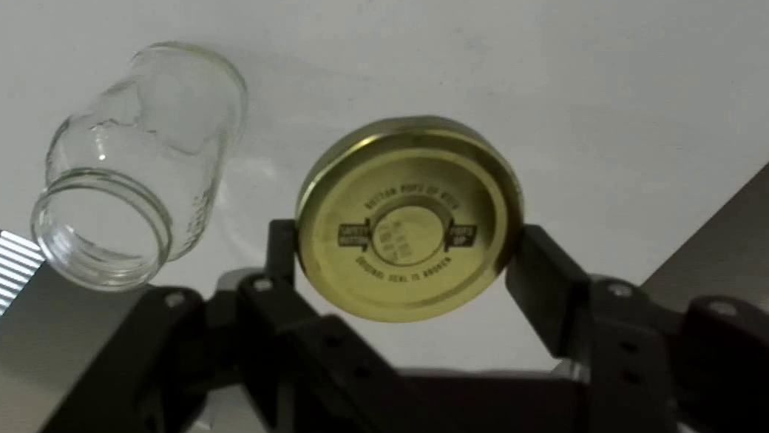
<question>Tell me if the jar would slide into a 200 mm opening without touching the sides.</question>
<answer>Yep.</answer>
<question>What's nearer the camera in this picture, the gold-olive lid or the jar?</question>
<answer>The gold-olive lid.</answer>
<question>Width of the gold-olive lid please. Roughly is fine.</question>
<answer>66 mm.</answer>
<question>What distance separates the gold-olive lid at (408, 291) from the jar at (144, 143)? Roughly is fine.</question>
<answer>144 mm.</answer>
